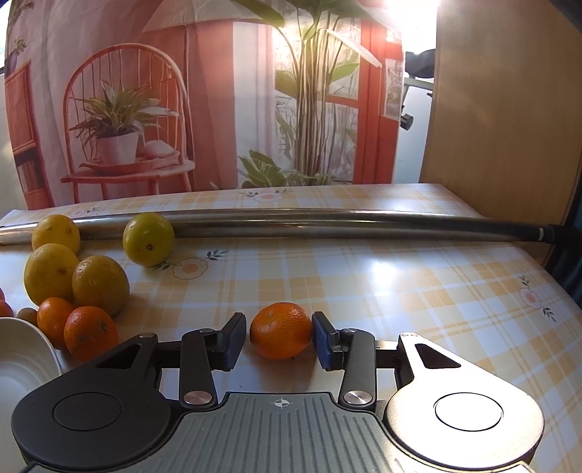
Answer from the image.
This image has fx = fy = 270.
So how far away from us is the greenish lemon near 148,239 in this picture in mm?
208 millimeters
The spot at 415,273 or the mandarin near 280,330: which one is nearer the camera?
the mandarin near 280,330
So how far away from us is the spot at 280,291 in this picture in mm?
204 millimeters
